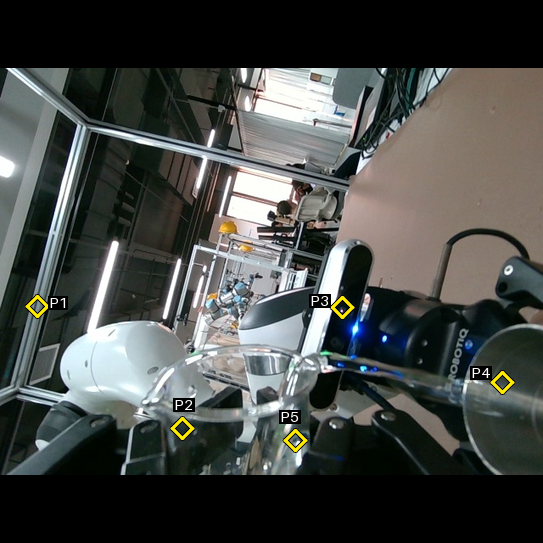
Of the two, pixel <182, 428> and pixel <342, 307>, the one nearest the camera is pixel <182, 428>.
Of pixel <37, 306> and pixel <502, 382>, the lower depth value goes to pixel <502, 382>.
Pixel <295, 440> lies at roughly 105 mm from the camera.
